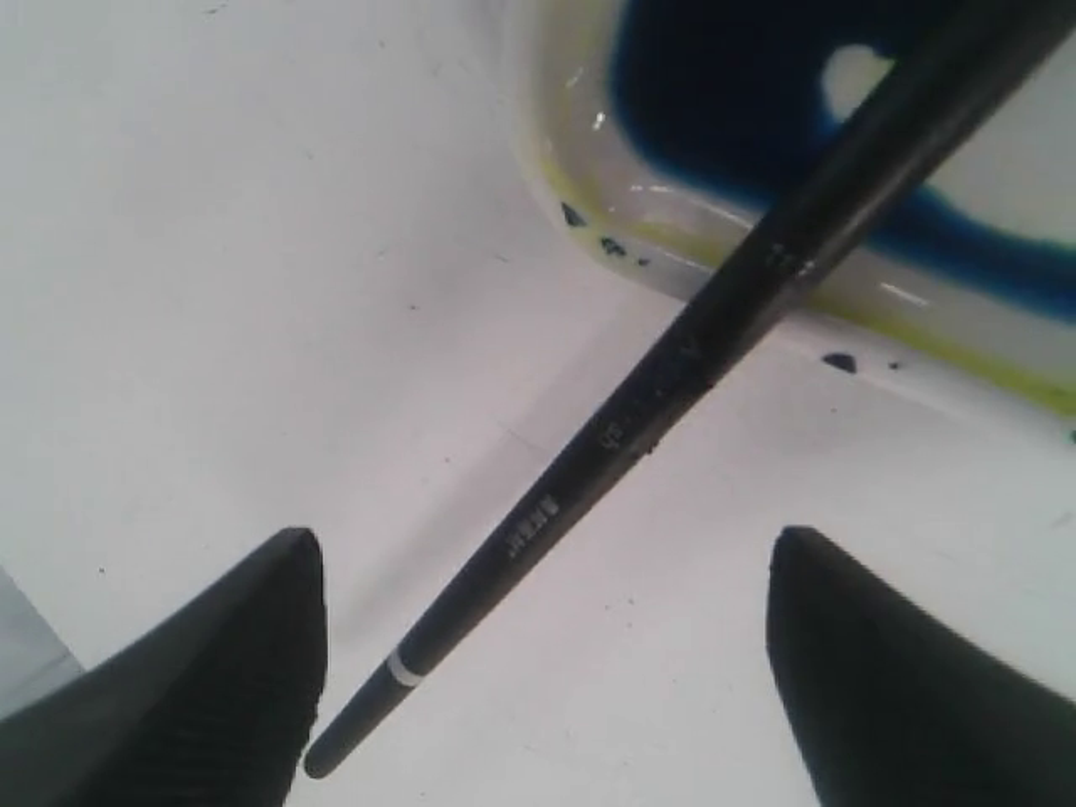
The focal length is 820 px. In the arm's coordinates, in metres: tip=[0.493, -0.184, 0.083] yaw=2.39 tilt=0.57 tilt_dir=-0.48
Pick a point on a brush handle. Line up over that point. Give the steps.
Brush handle: pixel (944, 91)
Where the gripper would land: (633, 484)
Error right in the picture: about 0.033 m
Error up in the picture: about 0.065 m
Picture right, in the arm's axes = (cos(yaw), sin(yaw)) = (cos(2.39), sin(2.39)) = (-0.731, 0.683)
Picture up, in the arm's axes = (-sin(yaw), cos(yaw)) = (-0.683, -0.731)
Move = error right * picture right + error up * picture up = 0.033 * (-0.731, 0.683) + 0.065 * (-0.683, -0.731) = (-0.069, -0.025) m
Goal = tip + move = (0.493, -0.184) + (-0.069, -0.025) = (0.424, -0.209) m
Length of the move = sqrt((-0.069)^2 + (-0.025)^2) = 0.073 m
Lined up before the move (within 0.02 m)? 0.073 >= 0.02, so no
